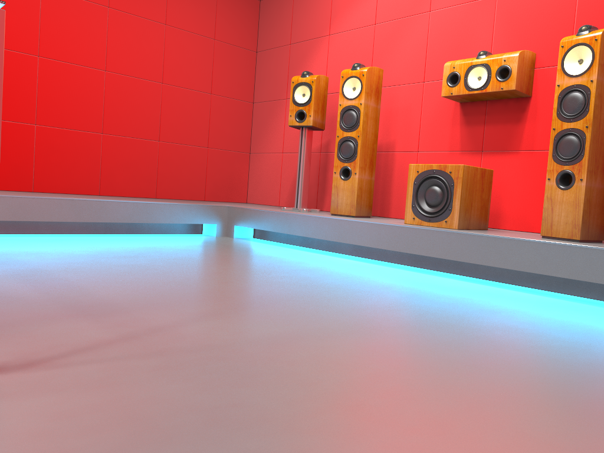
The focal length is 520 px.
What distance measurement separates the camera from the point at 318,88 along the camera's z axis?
390 centimetres

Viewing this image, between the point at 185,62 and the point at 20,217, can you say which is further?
the point at 185,62

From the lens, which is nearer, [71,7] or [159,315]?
[159,315]

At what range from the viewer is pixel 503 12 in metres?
3.35

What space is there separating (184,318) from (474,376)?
809mm

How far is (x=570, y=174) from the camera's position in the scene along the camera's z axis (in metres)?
2.54

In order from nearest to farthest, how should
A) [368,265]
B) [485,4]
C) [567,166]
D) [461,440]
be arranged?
[461,440], [567,166], [368,265], [485,4]

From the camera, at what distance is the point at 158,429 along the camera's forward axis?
0.82 meters

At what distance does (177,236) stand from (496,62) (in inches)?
97.8

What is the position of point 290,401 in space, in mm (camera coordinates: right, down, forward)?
(-21, 324, 970)

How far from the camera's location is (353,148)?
11.6 feet

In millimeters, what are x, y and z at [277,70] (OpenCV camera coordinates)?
(-232, -1478, 4955)

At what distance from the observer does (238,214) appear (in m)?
4.07

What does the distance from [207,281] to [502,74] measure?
2.21 m

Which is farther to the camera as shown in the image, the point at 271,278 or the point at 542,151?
the point at 542,151

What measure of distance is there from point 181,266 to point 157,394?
5.15ft

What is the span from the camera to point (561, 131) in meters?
2.58

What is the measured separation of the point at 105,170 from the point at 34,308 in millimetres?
2969

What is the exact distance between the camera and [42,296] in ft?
5.46

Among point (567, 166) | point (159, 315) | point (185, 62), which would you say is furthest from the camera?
point (185, 62)

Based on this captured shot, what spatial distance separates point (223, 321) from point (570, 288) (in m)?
1.78

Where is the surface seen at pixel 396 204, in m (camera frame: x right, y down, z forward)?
(0.71, -0.17, 3.94)

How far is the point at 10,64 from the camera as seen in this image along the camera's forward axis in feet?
12.2
